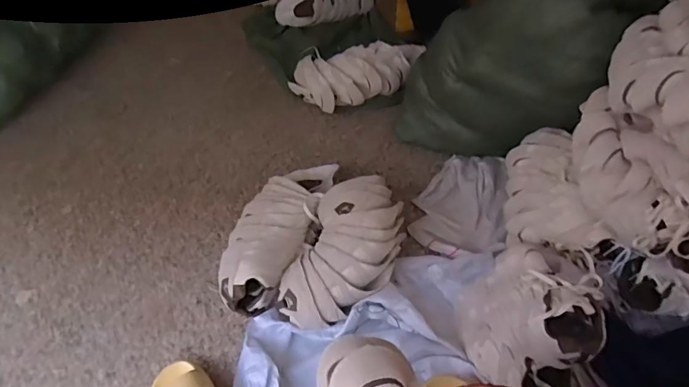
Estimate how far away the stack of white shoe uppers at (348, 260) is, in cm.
98.9
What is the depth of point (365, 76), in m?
1.417
